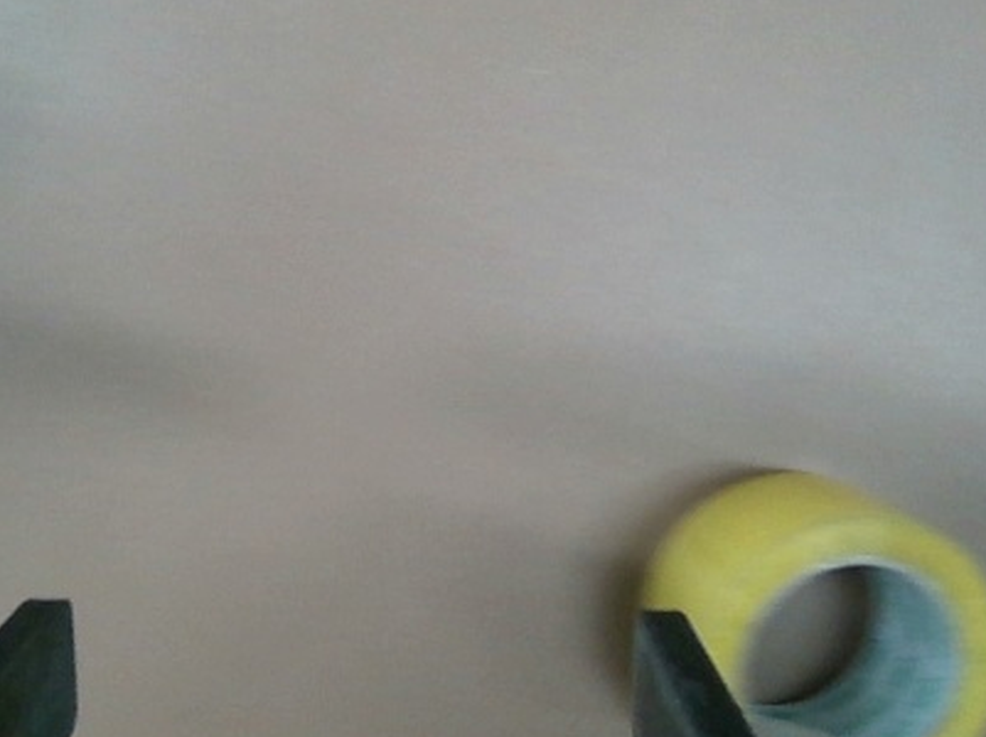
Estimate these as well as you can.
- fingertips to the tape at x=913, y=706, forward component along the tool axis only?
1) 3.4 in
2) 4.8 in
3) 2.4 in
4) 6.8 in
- 4)
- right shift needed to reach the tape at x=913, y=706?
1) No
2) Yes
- 2)
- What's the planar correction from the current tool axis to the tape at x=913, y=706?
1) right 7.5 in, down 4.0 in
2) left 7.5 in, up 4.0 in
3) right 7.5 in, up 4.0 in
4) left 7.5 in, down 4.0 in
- 1)
